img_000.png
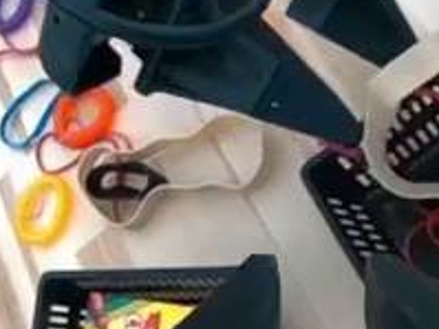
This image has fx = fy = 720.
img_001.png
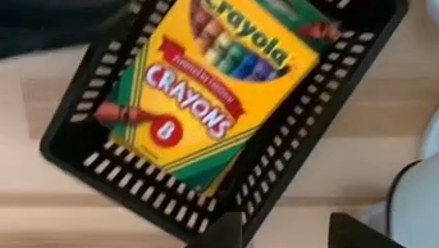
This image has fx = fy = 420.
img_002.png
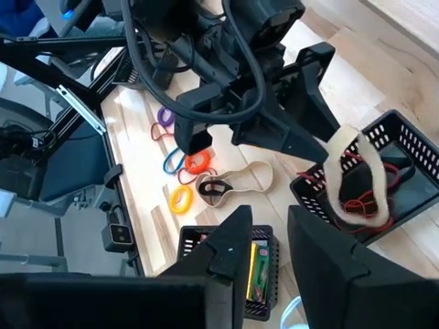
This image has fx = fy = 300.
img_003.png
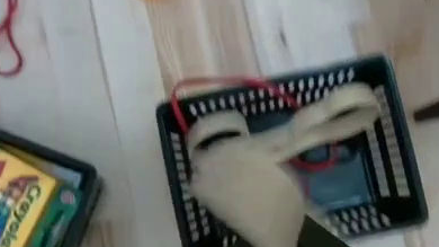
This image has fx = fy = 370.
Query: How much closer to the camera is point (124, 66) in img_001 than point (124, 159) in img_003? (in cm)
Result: 8.0 cm
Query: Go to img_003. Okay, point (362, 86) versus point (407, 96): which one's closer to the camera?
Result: Point (362, 86)
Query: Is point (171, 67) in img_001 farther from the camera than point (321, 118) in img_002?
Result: No
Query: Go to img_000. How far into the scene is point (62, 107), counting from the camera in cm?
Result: 56.1 cm
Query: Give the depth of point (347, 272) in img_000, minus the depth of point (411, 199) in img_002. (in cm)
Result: 7.8 cm
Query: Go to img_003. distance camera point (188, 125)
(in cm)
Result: 25.6 cm
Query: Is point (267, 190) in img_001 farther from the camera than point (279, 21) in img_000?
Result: No
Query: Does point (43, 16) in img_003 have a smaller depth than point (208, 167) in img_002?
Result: Yes
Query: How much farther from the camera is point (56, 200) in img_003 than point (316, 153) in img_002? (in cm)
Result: 3.8 cm
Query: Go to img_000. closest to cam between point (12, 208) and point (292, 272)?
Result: Point (292, 272)
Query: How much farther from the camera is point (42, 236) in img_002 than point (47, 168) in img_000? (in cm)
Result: 187.1 cm
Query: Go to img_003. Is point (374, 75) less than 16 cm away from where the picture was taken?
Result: No
